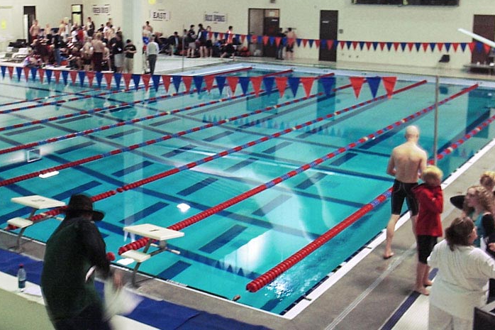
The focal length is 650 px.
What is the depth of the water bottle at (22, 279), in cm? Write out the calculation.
Edges: (21, 264), (21, 291)
Actual span ≈ 17.7 cm
Span in pixels = 291 - 264 = 27 px
Distance from the camera = focal length * actual span / span in pixels = 650 * 17.7 / 27 = 426.1 cm
